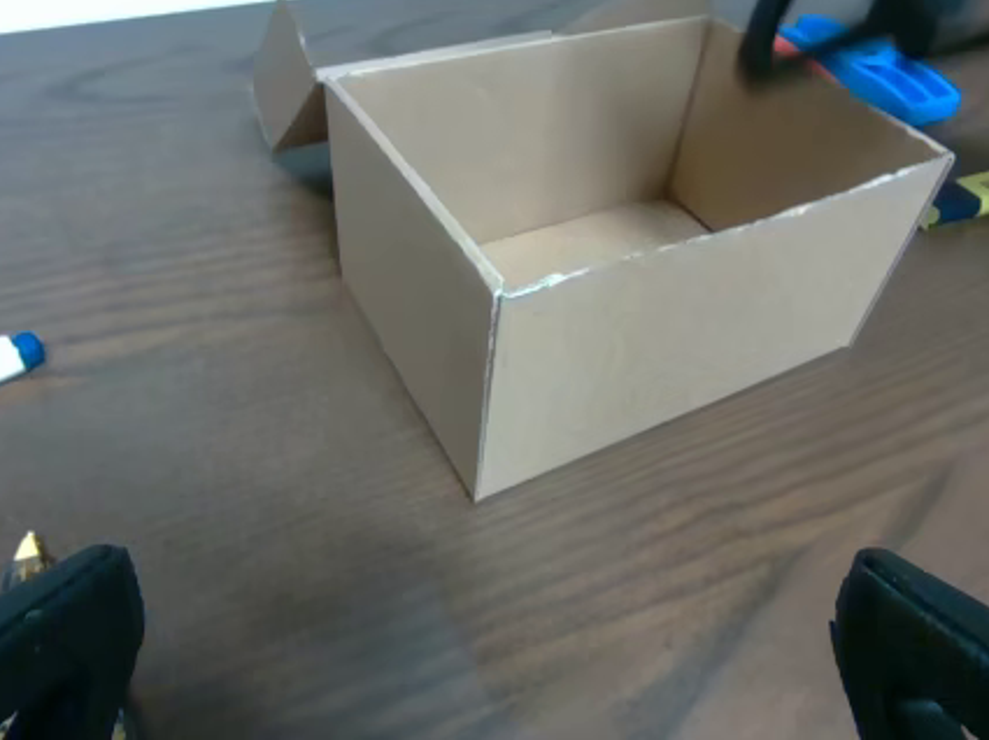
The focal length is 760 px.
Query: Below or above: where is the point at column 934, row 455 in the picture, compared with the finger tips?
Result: above
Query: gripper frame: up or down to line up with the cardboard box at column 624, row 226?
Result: down
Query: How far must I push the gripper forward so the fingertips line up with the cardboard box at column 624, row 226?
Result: 30.5 centimetres
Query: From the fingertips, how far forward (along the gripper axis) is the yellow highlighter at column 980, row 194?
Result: 33.0 centimetres
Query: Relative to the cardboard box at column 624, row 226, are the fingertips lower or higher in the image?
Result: lower
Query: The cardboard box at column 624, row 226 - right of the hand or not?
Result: yes
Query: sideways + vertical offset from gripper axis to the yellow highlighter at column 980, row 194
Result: 27.4 centimetres to the right, 4.5 centimetres down
